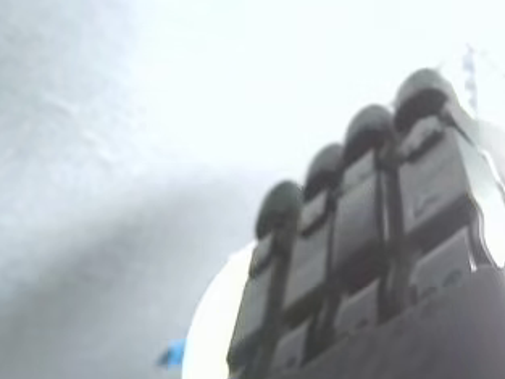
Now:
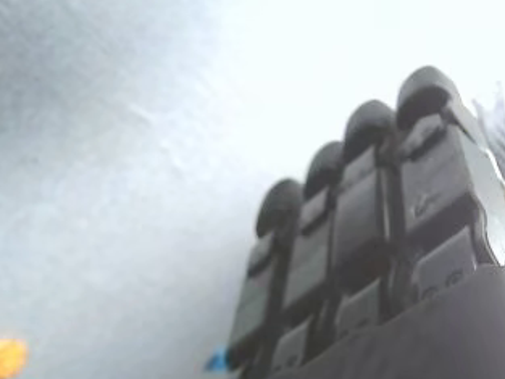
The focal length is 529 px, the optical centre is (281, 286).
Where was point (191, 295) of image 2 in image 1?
[136, 290]
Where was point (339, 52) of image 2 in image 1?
[267, 37]
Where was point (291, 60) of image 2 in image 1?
[216, 46]
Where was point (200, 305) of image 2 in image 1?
[148, 300]
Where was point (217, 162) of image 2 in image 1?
[147, 152]
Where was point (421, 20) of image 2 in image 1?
[351, 4]
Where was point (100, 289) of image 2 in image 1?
[36, 287]
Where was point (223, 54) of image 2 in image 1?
[141, 40]
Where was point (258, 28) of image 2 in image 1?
[177, 12]
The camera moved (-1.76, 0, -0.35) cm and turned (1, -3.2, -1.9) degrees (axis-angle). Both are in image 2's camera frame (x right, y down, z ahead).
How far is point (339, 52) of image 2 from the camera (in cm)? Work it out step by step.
Match in image 1: (267, 37)
Lens distortion: small
Without the rotation = (267, 37) rotated by (-1, 3.2, 1.9) degrees = (305, 48)
Disparity in x = 305 − 339 = -34 px
Pixels from centre = 305 − 281 = 24 px
Depth = (focal length × move right − pixels from centre × move ahead) / disparity = (529 × (-1.76) − 24 × (-0.35)) / (-34) = (-931.04 − (-8.4)) / (-34) = -922.64 / (-34) = 27.1 cm
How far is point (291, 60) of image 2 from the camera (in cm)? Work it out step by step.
Match in image 1: (216, 46)
Lens distortion: small
Without the rotation = (216, 46) rotated by (-1, 3.2, 1.9) degrees = (254, 57)
Disparity in x = 254 − 291 = -37 px
Pixels from centre = 254 − 281 = -27 px
Depth = (focal length × move right − pixels from centre × move ahead) / disparity = (529 × (-1.76) − (-27) × (-0.35)) / (-37) = (-931.04 − 9.45) / (-37) = -940.49 / (-37) = 25.4 cm
